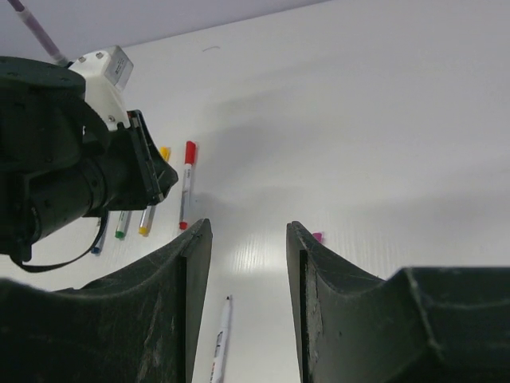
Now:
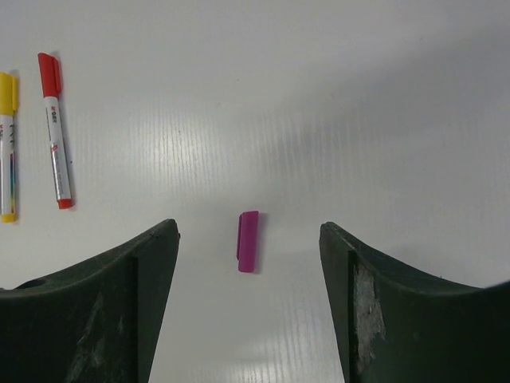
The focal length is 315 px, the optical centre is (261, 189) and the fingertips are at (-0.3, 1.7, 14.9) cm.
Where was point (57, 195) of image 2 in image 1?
[180, 220]
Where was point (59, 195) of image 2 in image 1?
[181, 219]
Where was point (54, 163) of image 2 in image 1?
[183, 200]
